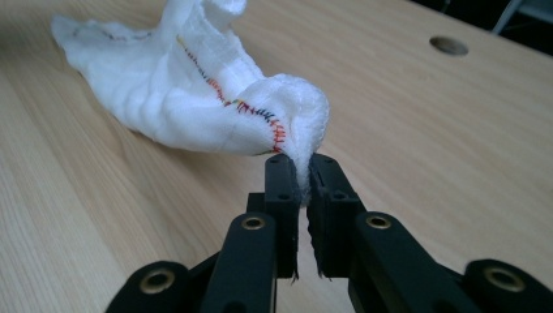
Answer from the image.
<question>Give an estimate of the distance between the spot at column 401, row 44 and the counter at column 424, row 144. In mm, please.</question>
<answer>176 mm</answer>
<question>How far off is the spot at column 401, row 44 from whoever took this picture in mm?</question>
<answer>364 mm</answer>
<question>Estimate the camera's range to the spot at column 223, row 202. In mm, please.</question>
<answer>202 mm</answer>
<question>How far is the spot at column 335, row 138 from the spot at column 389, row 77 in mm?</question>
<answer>123 mm</answer>
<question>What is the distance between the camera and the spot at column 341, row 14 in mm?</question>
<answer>409 mm</answer>
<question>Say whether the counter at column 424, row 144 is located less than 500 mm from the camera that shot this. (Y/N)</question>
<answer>Y</answer>
